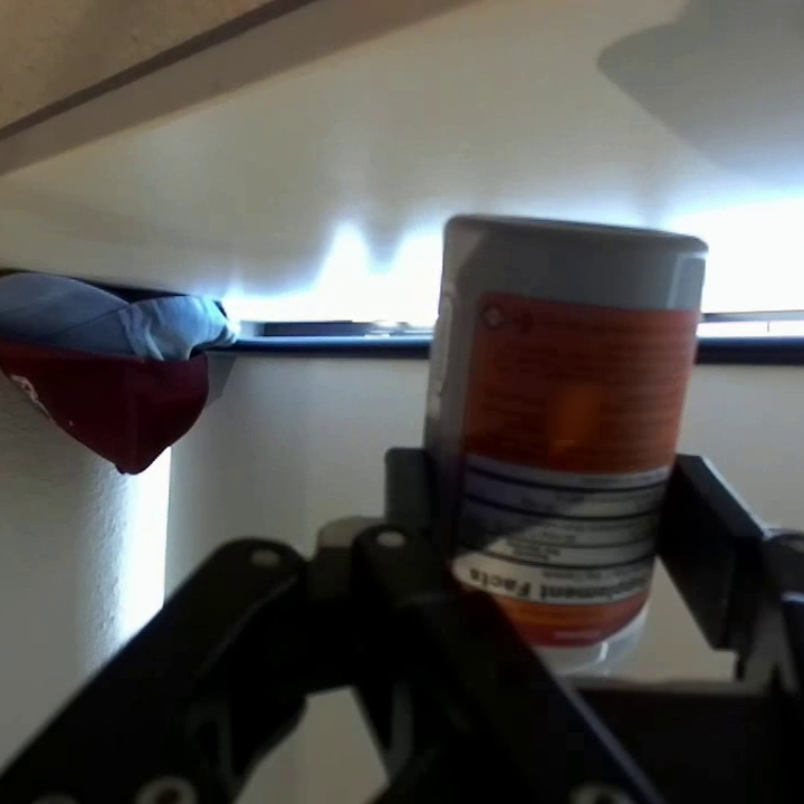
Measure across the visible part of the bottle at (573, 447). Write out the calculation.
Actual size ≈ 4.7 cm
Endpoints: (425, 430), (674, 459)
Size in the image = √((674 - 425)² + (459 - 430)²) = 251 px
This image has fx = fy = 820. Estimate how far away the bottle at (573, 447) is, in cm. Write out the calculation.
Depth = focal length · actual size / size in the image = 820 · 4.7 / 251 = 15.4 cm
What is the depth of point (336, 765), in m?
0.75
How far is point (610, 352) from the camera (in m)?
0.14
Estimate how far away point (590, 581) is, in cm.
14.9
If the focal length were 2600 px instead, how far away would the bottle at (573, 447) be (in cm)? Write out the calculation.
Depth = focal length · actual size / size in the image = 2600 · 4.7 / 251 = 48.7 cm
